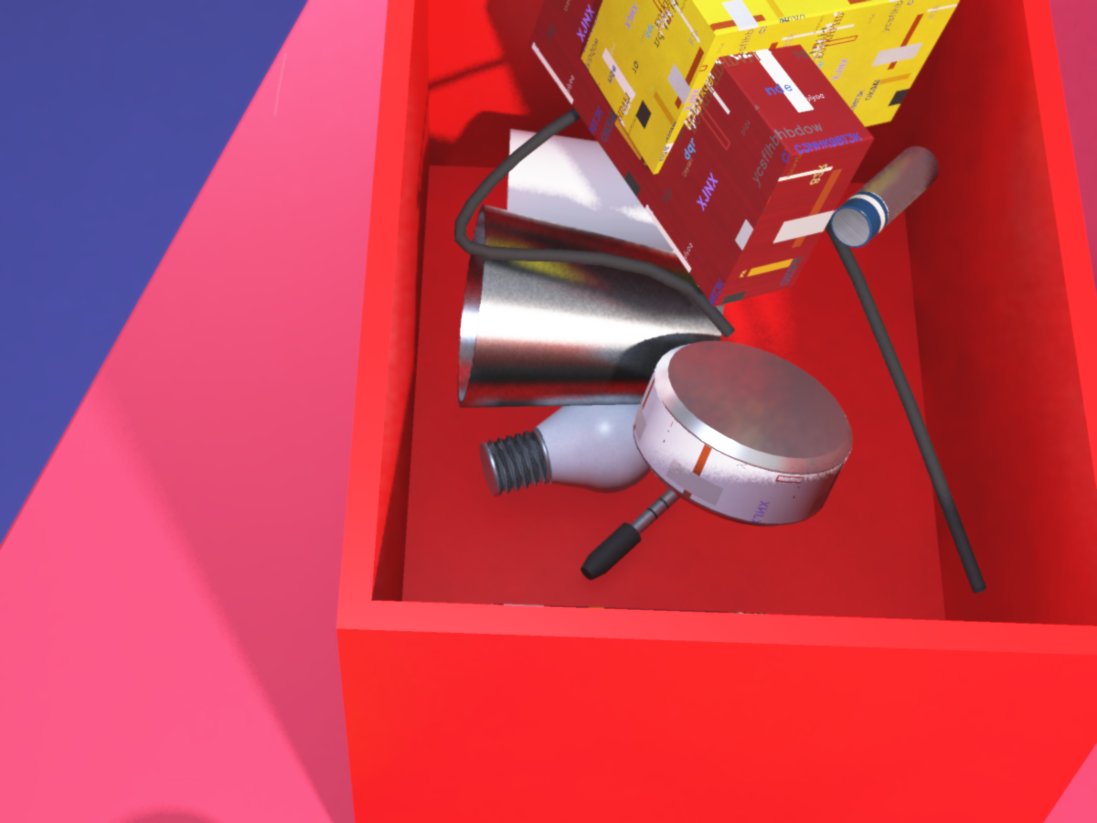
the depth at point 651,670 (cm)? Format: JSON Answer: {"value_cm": 66}
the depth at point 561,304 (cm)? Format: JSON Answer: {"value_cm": 84}
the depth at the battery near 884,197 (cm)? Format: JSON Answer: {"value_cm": 83}
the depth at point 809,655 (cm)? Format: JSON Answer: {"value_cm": 65}
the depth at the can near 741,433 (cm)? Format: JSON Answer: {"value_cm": 79}
